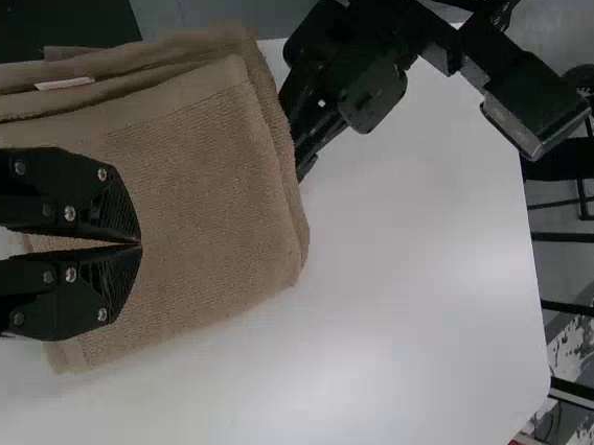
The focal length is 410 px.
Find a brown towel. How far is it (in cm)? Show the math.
Position in the image: (181, 111)
Edges: (102, 50), (198, 326)
Size in the image = sqrt((198 - 102)^2 + (326 - 50)^2) = 292 px
Actual size: about 20.9 cm
Distance = focal length * actual size / size in the image = 410 * 20.9 / 292 = 29.3 cm
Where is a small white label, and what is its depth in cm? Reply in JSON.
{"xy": [52, 85], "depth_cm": 26.9}
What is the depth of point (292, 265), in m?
0.34
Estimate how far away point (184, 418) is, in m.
0.34
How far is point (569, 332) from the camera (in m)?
2.56
